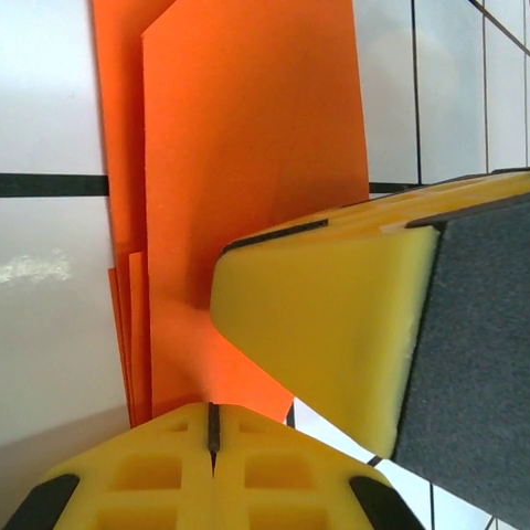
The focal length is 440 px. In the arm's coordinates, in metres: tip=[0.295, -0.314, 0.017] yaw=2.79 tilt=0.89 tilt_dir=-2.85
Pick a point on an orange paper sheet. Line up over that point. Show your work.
Orange paper sheet: pixel (255, 133)
Spot straight below the gripper: (214, 426)
Error right in the picture ≈ 0.016 m
Error up in the picture ≈ 0.068 m
Picture right, in the arm's axes = (cos(yaw), sin(yaw)) = (cos(2.79), sin(2.79)) = (-0.939, 0.344)
Picture up, in the arm's axes = (-sin(yaw), cos(yaw)) = (-0.344, -0.939)
Move = error right × picture right + error up × picture up = 0.016 × (-0.939, 0.344) + 0.068 × (-0.344, -0.939) = (-0.038, -0.058) m
Target = tip + move = (0.295, -0.314) + (-0.038, -0.058) = (0.257, -0.372) m
Length of the move = √((-0.038)² + (-0.058)²) = 0.069 m
Already lined up (within 0.02 m)? 0.069 ≥ 0.02, so no
